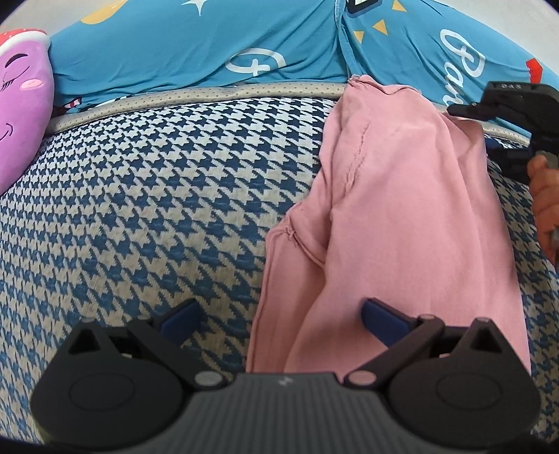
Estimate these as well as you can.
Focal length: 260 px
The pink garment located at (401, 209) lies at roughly 15 cm from the camera.
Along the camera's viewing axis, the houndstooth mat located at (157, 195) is 19 cm out.
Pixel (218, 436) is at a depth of 4 cm.
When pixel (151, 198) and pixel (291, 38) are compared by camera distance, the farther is pixel (291, 38).
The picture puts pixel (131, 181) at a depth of 20 cm.
